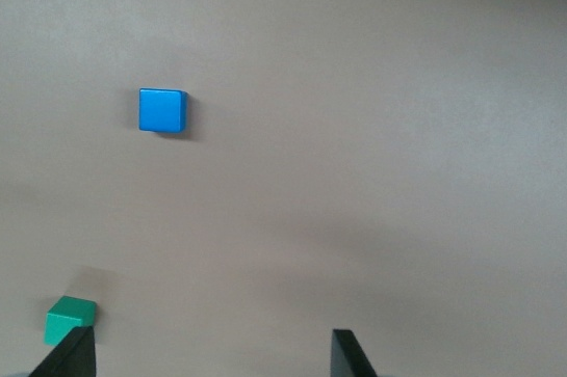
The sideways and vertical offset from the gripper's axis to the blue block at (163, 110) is 8.2 centimeters to the left and 12.1 centimeters up.
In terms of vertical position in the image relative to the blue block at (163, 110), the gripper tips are further down.
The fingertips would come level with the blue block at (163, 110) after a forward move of 33.7 centimeters.
